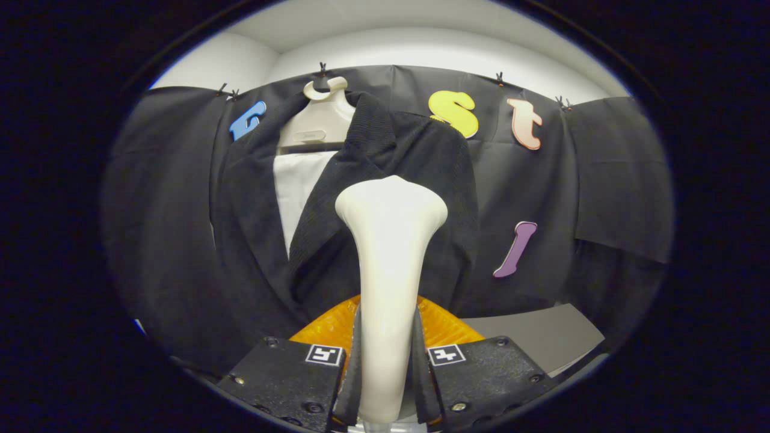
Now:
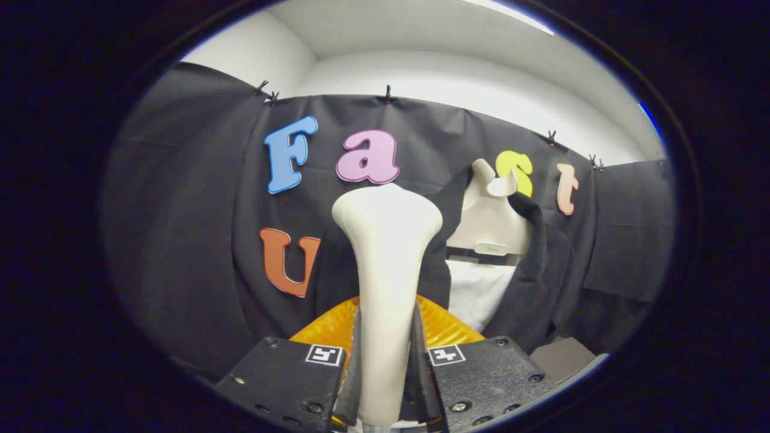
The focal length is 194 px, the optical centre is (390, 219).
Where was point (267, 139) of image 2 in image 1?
[231, 127]
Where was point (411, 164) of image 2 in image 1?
hidden
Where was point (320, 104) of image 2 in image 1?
[270, 91]
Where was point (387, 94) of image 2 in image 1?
[322, 69]
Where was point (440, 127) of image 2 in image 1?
[369, 83]
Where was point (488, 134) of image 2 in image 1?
[420, 81]
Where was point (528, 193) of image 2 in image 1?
[472, 127]
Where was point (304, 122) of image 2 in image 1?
[256, 107]
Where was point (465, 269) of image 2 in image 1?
[284, 163]
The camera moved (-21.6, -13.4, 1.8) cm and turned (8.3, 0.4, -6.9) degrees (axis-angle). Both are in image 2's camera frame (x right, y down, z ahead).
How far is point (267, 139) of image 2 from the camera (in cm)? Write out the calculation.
Match in image 1: (231, 127)
Lens distortion: too large to triangulate
Depth ≈ 68.5 cm
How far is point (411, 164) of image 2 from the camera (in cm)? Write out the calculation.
Match in image 1: hidden, so can't triangulate
Depth ≈ 68.2 cm
